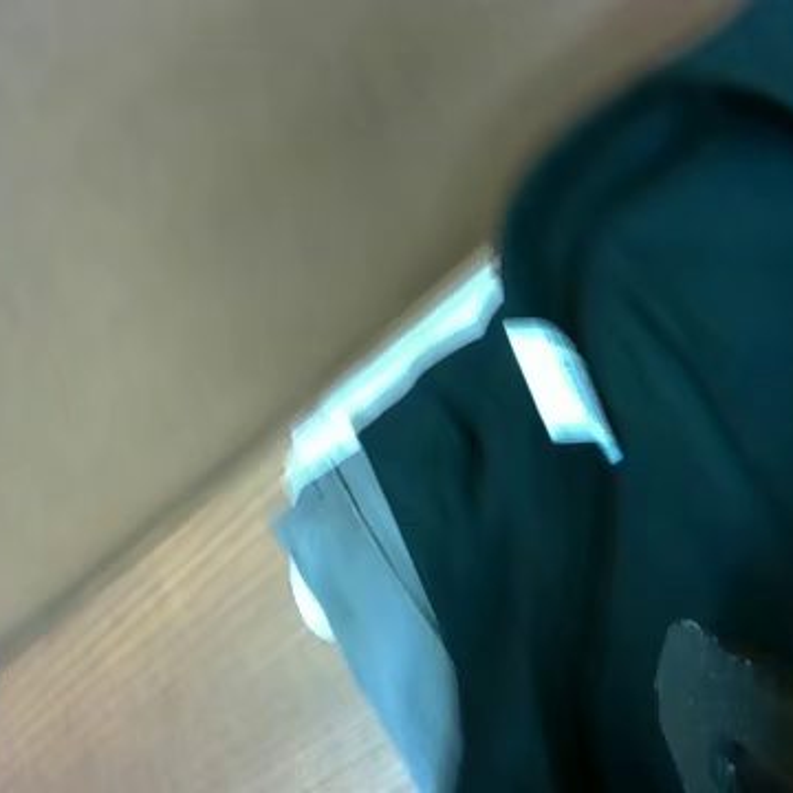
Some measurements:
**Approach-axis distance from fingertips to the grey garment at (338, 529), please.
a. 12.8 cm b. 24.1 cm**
a

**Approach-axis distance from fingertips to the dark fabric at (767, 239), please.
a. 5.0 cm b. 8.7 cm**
b

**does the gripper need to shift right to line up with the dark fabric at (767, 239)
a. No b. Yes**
b

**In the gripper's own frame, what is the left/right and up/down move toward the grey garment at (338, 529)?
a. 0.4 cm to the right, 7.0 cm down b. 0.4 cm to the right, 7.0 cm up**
a

